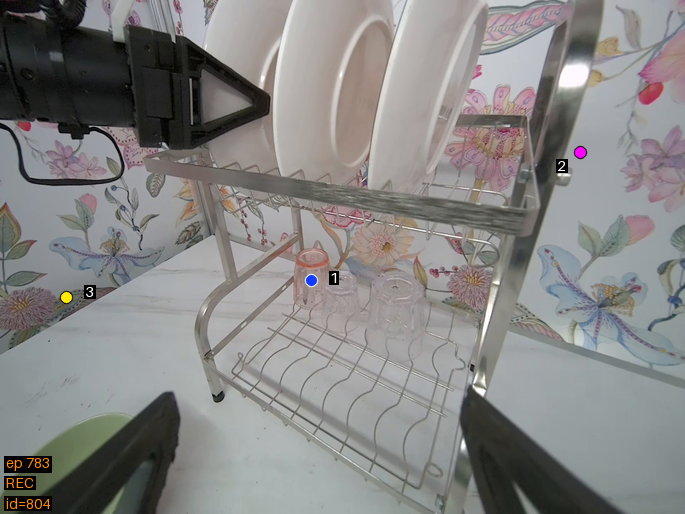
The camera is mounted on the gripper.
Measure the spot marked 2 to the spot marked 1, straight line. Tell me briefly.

Approximately 16.6 inches.

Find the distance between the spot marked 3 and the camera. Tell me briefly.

It's roughly 23.2 inches from the lens.

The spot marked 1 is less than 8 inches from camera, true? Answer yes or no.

No.

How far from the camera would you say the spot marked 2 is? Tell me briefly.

Depth: 16.8 inches.

